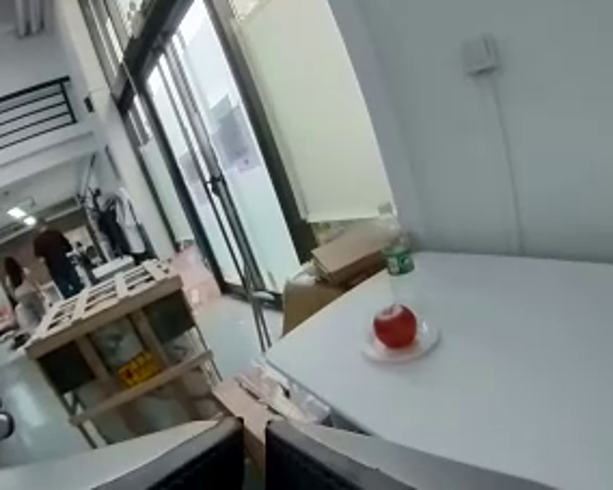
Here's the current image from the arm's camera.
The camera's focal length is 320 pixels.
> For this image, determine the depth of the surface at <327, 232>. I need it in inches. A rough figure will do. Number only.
78
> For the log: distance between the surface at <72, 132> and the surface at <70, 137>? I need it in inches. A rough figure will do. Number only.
3
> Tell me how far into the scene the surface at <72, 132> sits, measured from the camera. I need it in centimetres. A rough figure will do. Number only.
388
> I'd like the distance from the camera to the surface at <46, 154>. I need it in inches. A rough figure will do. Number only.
144
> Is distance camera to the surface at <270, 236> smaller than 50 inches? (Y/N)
N
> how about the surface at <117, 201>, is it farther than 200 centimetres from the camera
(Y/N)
Y
